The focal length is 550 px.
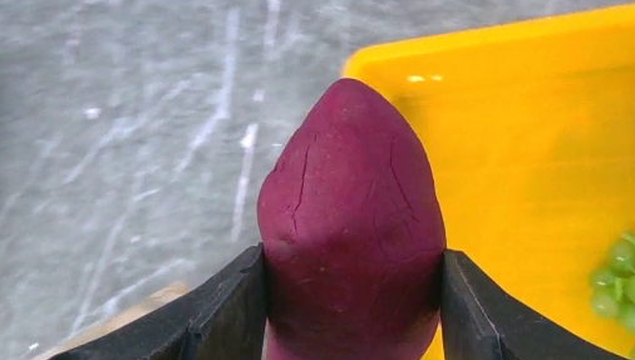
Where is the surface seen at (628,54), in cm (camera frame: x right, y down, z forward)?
(19.7, -8.0, 32.7)

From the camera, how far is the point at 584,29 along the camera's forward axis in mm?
303

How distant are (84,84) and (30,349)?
25.1cm

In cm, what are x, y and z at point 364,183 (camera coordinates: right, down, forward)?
(1.1, 0.1, 12.7)

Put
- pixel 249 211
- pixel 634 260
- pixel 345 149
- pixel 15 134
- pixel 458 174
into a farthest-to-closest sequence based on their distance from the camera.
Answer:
pixel 15 134, pixel 249 211, pixel 458 174, pixel 634 260, pixel 345 149

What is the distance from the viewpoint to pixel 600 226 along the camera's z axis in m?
0.33

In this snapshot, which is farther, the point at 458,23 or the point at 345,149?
the point at 458,23

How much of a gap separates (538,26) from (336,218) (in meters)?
0.25

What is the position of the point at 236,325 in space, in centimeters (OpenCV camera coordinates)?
(-1.5, 2.8, 10.7)

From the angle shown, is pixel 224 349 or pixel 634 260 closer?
pixel 224 349

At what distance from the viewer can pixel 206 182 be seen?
472mm

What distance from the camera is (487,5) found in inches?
15.51

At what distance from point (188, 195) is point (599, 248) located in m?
0.33

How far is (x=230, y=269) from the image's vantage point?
12.7 cm

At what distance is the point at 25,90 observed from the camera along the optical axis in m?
0.59

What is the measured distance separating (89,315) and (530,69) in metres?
0.42

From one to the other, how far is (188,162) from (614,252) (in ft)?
1.12

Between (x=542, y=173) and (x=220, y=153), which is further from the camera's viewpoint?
(x=220, y=153)

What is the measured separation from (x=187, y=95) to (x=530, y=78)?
0.29 meters

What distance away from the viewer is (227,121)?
0.47 metres

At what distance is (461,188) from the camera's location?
0.38 metres

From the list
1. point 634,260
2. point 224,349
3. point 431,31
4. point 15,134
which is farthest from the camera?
point 15,134

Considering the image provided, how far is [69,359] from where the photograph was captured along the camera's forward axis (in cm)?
7.9
